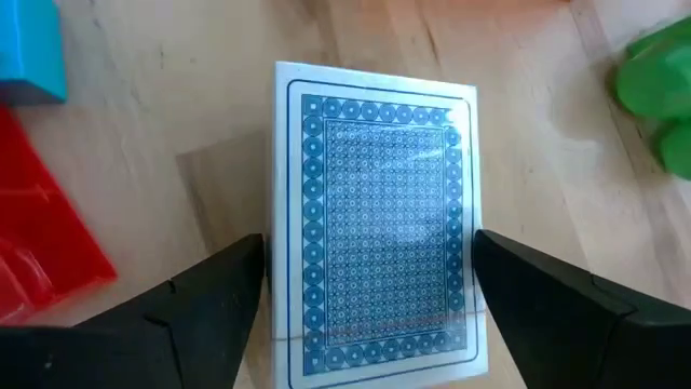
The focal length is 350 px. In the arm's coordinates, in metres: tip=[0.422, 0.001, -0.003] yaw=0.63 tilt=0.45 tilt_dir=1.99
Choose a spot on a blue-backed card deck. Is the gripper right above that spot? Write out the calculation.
Blue-backed card deck: at (380, 303)
Going straight down, the gripper lands at: (377, 252)
Offset right in the picture: about -0.002 m
Offset up in the picture: about -0.012 m
Picture right, in the arm's axes = (cos(yaw), sin(yaw)) = (cos(0.63), sin(0.63)) = (0.808, 0.589)
Picture up, in the arm's axes = (-sin(yaw), cos(yaw)) = (-0.589, 0.808)
Move = offset right * picture right + offset up * picture up = -0.002 * (0.808, 0.589) + (-0.012) * (-0.589, 0.808) = (0.005, -0.011) m
New position = tip + move = (0.422, 0.001) + (0.005, -0.011) = (0.427, -0.010) m
Length of the move = sqrt(0.005^2 + (-0.011)^2) = 0.012 m
Lined up (within 0.02 m)? 0.012 < 0.02, so yes
